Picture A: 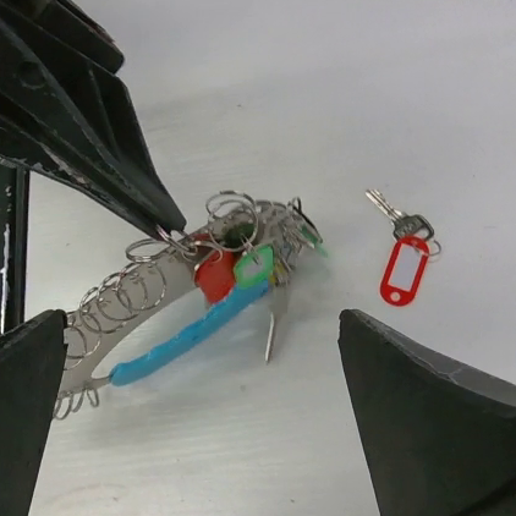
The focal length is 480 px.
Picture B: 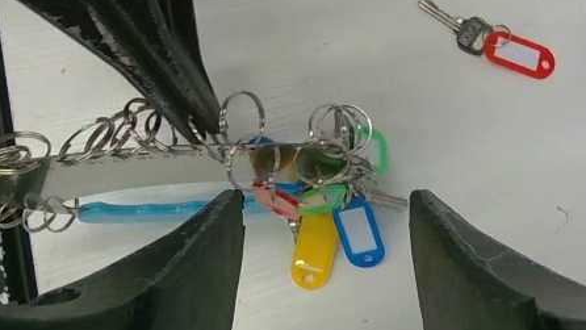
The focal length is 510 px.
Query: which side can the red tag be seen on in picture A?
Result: right
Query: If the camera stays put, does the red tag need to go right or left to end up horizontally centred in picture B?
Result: left
